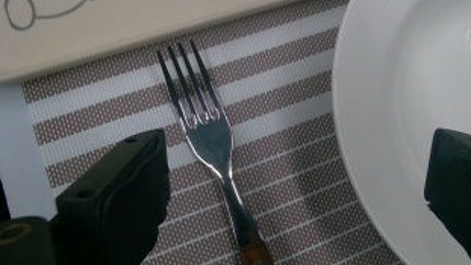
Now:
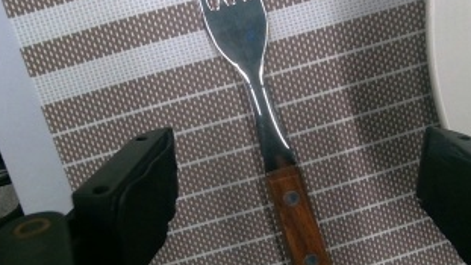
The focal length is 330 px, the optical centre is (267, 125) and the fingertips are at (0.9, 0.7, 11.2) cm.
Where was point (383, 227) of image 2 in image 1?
out of view
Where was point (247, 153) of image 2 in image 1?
[223, 234]
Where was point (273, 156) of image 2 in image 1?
[245, 233]
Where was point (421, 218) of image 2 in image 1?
out of view
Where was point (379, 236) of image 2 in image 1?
out of view
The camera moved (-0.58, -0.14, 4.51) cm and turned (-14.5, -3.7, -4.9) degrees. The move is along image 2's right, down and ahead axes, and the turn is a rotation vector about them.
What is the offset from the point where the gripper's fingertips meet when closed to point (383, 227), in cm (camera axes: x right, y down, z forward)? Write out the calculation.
In image 1: out of view, so can't triangulate
Estimated depth ≈ 14.1 cm
Right of the camera = (x − centre x) × depth ÷ focal length = (383 − 267) × 14.1 ÷ 330 = 5.0 cm
Down from the camera = (y − centre y) × depth ÷ focal length = (227 − 125) × 14.1 ÷ 330 = 4.4 cm
Offset = (right, down, depth) − fingertips = (5.0, 4.4, 14.1) − (0.9, 0.7, 11.2) = (4.1, 3.7, 2.9) cm
Between the fingers? no
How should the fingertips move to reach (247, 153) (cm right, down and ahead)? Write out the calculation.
In image 1: (223, 234)
Lens distortion: small
Corrected for the turn = (223, 234) rotated by (14.5, 3.7, 4.9) degrees = (241, 143)
Parallax in y = 143 − 153 = -10 px
Pixels from centre = 143 − 125 = 18 px
Depth = (focal length × move down − pixels from centre × move ahead) ÷ parallax = (330 × (-0.14) − 18 × 4.51) ÷ (-10) = (-46.2 − 81.18) ÷ (-10) = -127.38 ÷ (-10) = 12.7 cm
Right of the camera = (x − centre x) × depth ÷ focal length = (247 − 267) × 12.7 ÷ 330 = -0.8 cm
Down from the camera = (y − centre y) × depth ÷ focal length = (153 − 125) × 12.7 ÷ 330 = 1.1 cm
Offset = (right, down, depth) − fingertips = (-0.8, 1.1, 12.7) − (0.9, 0.7, 11.2) = (-1.7, 0.4, 1.5) cm
Between the fingers? maybe
